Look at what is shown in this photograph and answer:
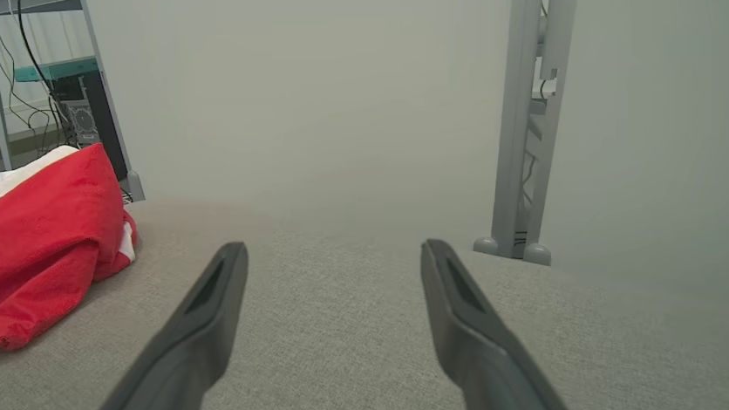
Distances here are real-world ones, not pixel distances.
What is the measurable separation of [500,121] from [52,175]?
549mm

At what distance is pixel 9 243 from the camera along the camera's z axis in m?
0.328

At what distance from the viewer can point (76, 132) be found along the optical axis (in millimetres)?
1584

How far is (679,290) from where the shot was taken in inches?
23.91

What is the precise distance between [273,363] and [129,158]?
3.259 feet

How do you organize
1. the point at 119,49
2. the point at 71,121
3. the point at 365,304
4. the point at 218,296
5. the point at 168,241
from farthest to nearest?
1. the point at 71,121
2. the point at 119,49
3. the point at 168,241
4. the point at 365,304
5. the point at 218,296

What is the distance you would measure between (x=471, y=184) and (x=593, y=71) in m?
0.223

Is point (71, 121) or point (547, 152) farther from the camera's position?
point (71, 121)

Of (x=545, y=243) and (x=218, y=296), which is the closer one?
(x=218, y=296)

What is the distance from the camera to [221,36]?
0.787 m

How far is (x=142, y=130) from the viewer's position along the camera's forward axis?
1013 millimetres

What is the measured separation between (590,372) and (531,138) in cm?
40.6

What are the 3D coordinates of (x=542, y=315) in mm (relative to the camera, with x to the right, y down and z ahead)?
(131, 82, 338)

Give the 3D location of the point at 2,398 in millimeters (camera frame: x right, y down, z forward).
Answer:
(-235, 127, 262)

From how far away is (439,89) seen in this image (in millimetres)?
644

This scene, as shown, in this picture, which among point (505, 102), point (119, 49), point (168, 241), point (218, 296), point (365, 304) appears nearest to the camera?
point (218, 296)

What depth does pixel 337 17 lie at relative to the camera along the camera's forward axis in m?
0.668

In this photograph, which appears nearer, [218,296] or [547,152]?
[218,296]

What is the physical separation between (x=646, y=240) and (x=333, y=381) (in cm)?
51.6

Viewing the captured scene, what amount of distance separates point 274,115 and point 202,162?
255 millimetres

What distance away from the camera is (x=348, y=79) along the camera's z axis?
27.66 inches

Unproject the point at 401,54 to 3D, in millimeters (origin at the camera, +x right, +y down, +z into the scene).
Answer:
(54, -226, 649)

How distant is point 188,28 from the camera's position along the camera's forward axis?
0.815m
